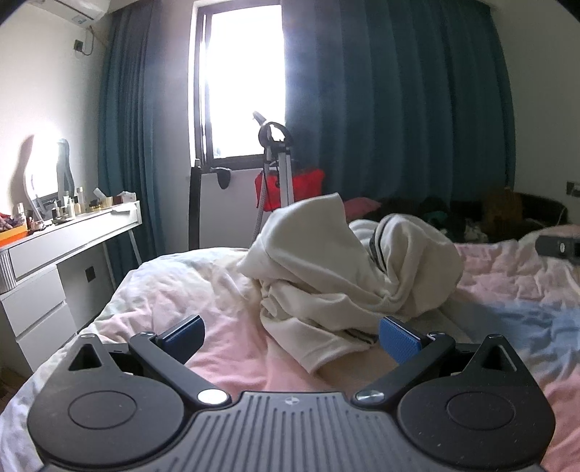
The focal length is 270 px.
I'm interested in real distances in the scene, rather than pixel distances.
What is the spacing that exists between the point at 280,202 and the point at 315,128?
61.0 cm

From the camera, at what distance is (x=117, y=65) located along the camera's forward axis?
4.411 feet

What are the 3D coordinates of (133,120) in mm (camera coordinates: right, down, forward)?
(-1124, -940, 1511)

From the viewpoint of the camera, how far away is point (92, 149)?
149.1 centimetres

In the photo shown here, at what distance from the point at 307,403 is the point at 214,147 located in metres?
1.984

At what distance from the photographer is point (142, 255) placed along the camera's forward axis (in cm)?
172.7

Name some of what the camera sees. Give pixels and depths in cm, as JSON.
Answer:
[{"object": "crumpled cream sweatshirt", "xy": [348, 276], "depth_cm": 41.8}, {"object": "white dressing table", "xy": [69, 240], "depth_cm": 97.1}, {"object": "metal stand", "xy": [284, 178], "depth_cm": 117.4}, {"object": "pink bed", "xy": [225, 327], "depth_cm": 41.3}]

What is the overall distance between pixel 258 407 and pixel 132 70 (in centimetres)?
223.0

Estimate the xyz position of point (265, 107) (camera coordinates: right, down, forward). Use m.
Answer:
(-0.184, -0.991, 1.656)

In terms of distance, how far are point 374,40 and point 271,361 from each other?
1.922m

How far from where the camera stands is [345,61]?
4.566ft

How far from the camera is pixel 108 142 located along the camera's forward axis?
152.2 centimetres

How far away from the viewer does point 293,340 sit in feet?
1.110

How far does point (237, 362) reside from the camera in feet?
1.115

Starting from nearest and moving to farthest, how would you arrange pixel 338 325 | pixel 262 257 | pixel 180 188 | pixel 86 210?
pixel 338 325, pixel 262 257, pixel 86 210, pixel 180 188

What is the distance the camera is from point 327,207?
499 mm

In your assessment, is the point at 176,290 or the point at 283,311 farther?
the point at 176,290

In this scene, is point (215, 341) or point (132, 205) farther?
point (132, 205)
